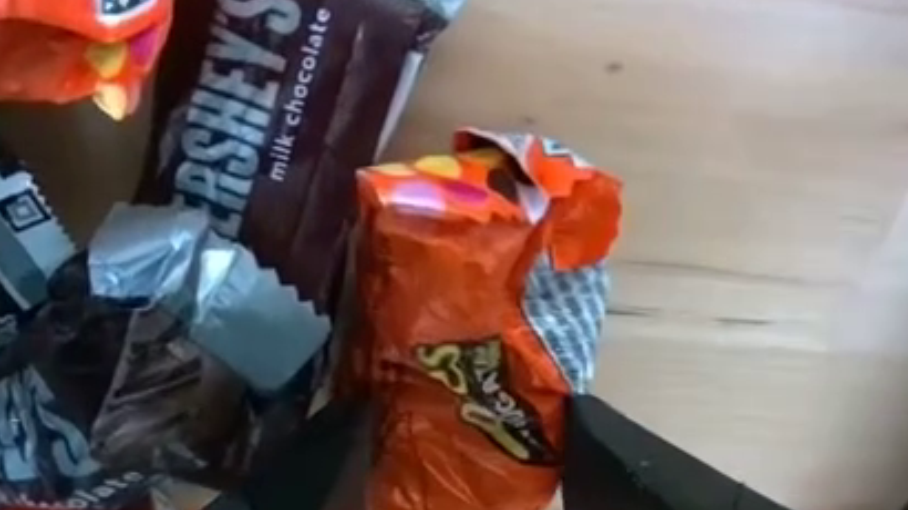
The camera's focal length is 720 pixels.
If you removed whichever of the brown bar or the orange-wrapped candy located at 470,398 is further right in the image, which would remain? -> The brown bar
When shrinking the frame from the right edge only, which survives the crop longest, the brown bar or the orange-wrapped candy located at 470,398? -> The brown bar
